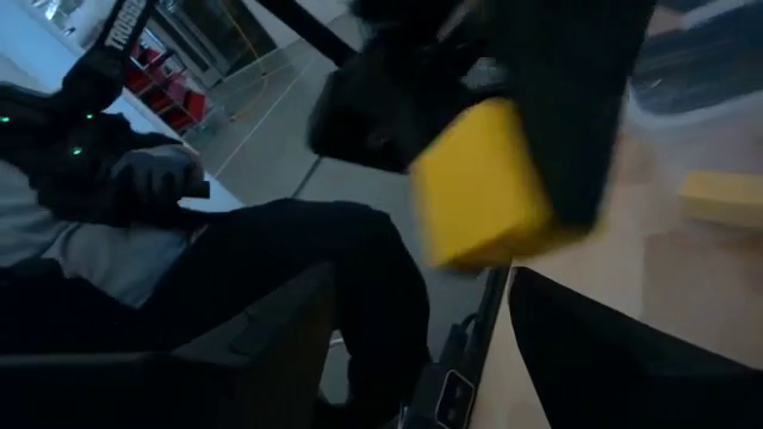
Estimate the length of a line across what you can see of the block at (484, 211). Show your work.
Real span ~ 3.8 cm
Edges: (442, 131), (511, 260)
Span in the image = sqrt((511 - 442)**2 + (260 - 131)**2) = 146 px
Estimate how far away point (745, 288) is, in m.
0.28
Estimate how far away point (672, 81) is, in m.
0.44
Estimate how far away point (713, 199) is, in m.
0.30
